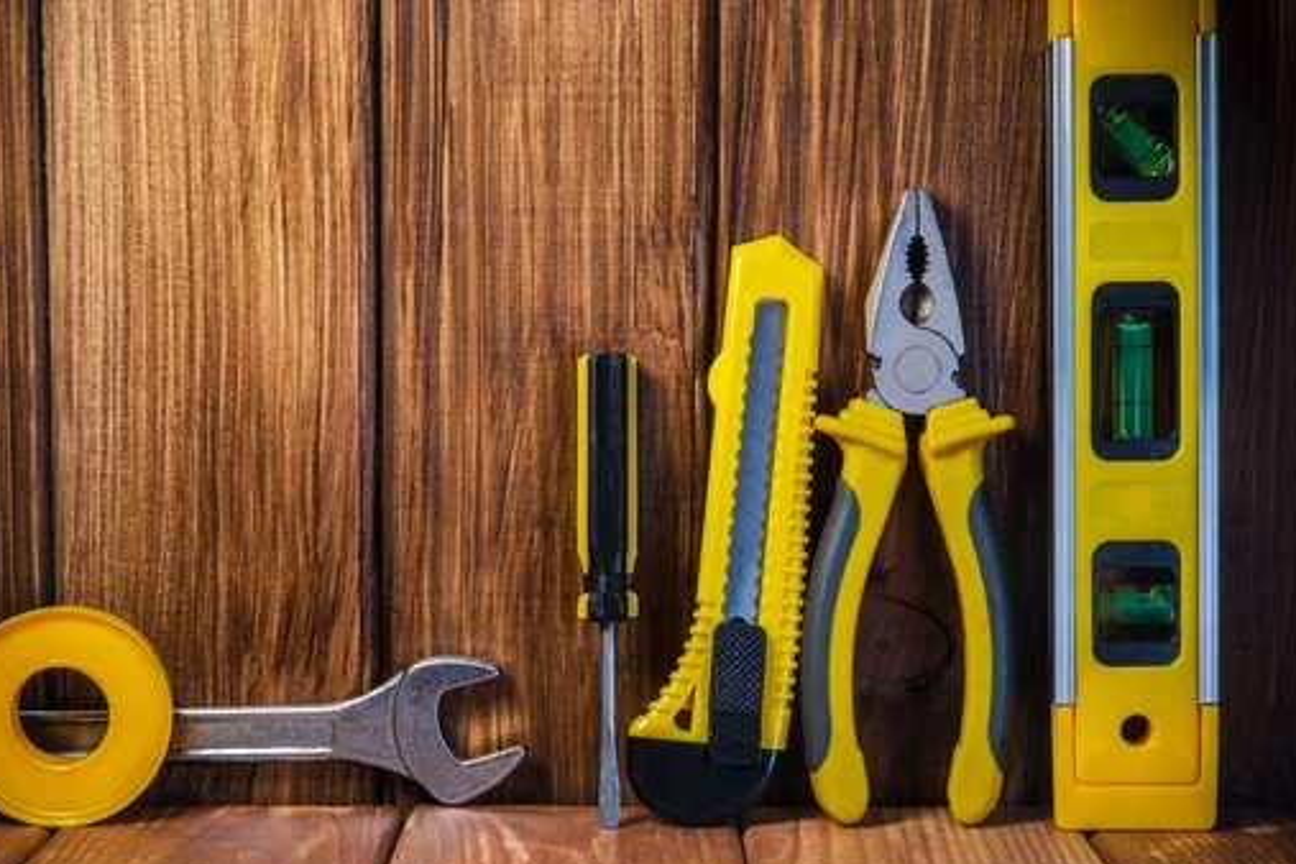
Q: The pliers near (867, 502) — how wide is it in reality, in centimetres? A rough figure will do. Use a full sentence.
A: The width of the pliers near (867, 502) is 5 cm.
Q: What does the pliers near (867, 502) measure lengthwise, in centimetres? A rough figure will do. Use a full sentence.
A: In real life, the pliers near (867, 502) is about 18 cm long.
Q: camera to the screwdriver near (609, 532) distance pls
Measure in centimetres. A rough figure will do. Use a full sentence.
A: The depth of the screwdriver near (609, 532) is 73 cm.
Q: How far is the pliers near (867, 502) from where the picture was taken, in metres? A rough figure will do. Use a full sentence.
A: The camera is separated from the pliers near (867, 502) by 0.73 m.
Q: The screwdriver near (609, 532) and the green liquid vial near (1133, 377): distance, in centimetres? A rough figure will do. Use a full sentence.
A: The actual distance between the screwdriver near (609, 532) and the green liquid vial near (1133, 377) is close to 16 cm.
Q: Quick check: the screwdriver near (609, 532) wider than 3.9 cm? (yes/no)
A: no
